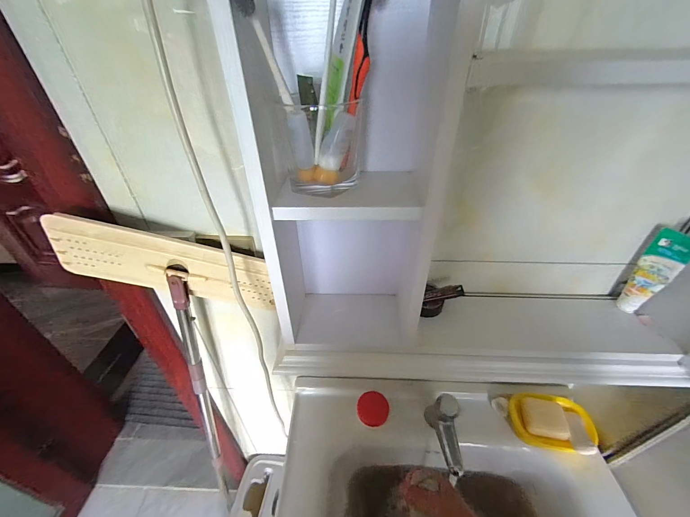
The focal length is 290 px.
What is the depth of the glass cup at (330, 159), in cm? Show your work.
Opposite edges: (339, 106), (339, 193)
Physical size ~ 9.2 cm
Size in the image = 193 - 106 = 87 px
Distance from the camera = focal length * physical size / size in the image = 290 * 9.2 / 87 = 30.7 cm
